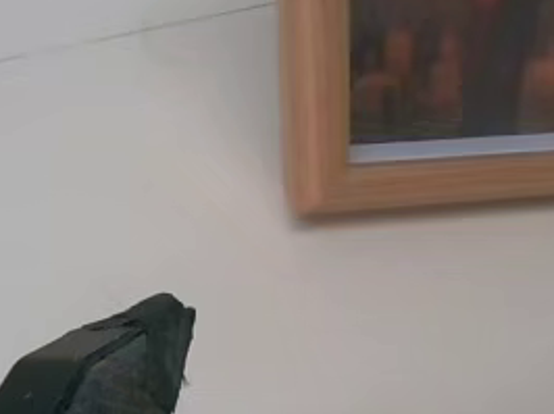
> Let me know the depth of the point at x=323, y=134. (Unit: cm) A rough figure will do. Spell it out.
twenty-two centimetres
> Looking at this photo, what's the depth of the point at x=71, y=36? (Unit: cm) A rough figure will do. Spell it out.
twenty-nine centimetres
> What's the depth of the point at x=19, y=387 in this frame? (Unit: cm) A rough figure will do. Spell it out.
eight centimetres
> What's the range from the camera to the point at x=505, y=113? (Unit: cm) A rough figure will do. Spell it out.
twenty-three centimetres
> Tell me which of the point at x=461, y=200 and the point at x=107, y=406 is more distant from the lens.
the point at x=461, y=200
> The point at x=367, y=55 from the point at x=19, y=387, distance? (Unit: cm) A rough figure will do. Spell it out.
seventeen centimetres
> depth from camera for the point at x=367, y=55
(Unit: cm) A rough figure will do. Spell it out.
twenty-two centimetres
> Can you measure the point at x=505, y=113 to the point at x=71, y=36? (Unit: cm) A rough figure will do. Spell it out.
fifteen centimetres
